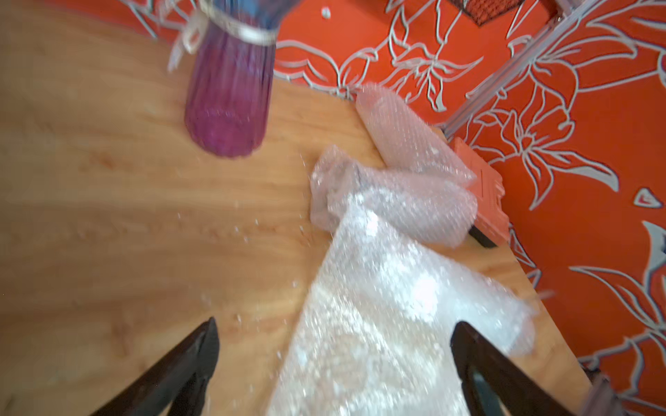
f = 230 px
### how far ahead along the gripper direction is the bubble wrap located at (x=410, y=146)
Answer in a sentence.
To be level with the bubble wrap located at (x=410, y=146), the gripper must still advance 39.9cm.

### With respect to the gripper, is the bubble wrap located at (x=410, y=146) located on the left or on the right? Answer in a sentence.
Horizontally, the bubble wrap located at (x=410, y=146) is offset from the gripper to the right.

